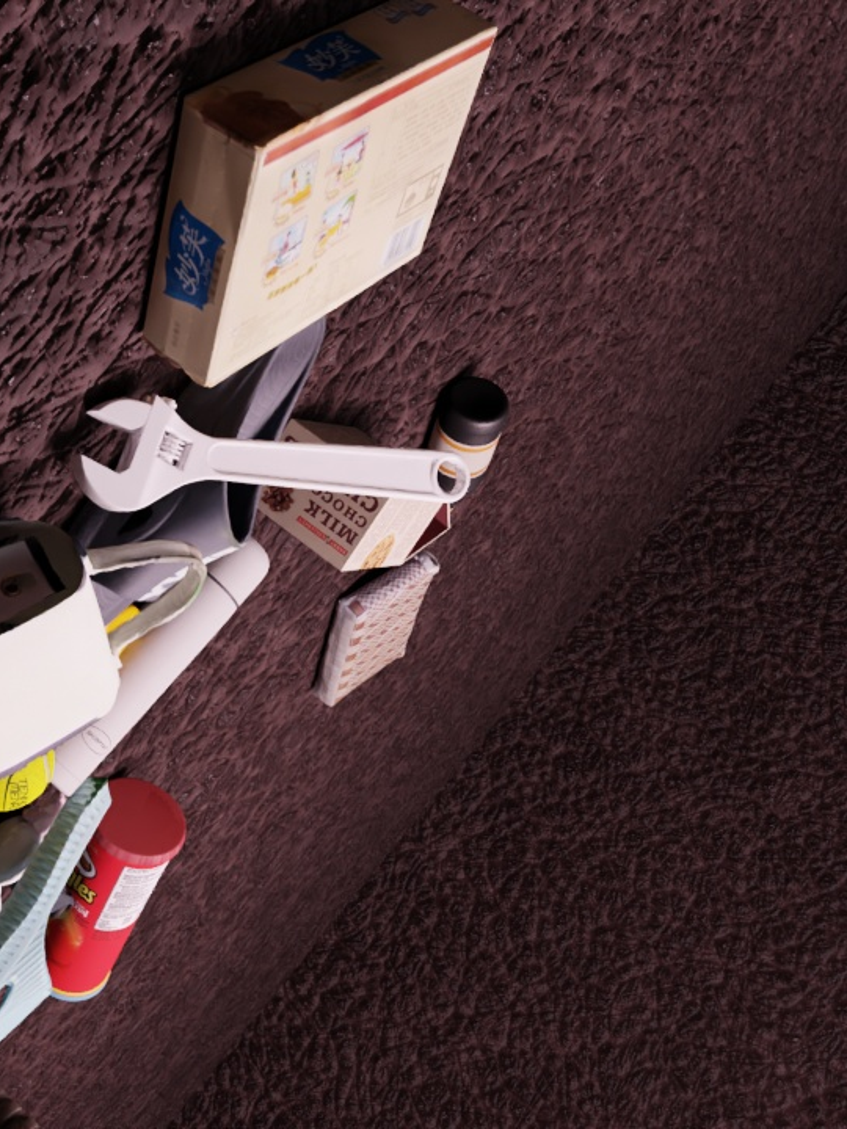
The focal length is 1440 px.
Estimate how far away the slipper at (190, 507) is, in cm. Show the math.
Edge pixels: (325, 330), (94, 580)
Actual span across the view ~ 21.2 cm
Span in pixels = sqrt((325 - 94)**2 + (580 - 330)**2) = 340 px
Depth = focal length * actual span / span in pixels = 1440 * 21.2 / 340 = 89.8 cm
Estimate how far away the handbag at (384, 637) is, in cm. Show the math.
Edge pixels: (430, 553), (326, 704)
Actual span across the view ~ 19.6 cm
Span in pixels = sqrt((430 - 326)**2 + (704 - 553)**2) = 183 px
Depth = focal length * actual span / span in pixels = 1440 * 19.6 / 183 = 154.2 cm
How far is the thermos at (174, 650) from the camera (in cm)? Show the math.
Edge pixels: (261, 545), (51, 783)
Actual span across the view ~ 22.6 cm
Span in pixels = sqrt((261 - 51)**2 + (783 - 545)**2) = 317 px
Depth = focal length * actual span / span in pixels = 1440 * 22.6 / 317 = 102.7 cm
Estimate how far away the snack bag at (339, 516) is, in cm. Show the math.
Edge pixels: (289, 422), (438, 536)
Actual span across the view ~ 14.7 cm
Span in pixels = sqrt((438 - 289)**2 + (536 - 422)**2) = 188 px
Depth = focal length * actual span / span in pixels = 1440 * 14.7 / 188 = 112.6 cm
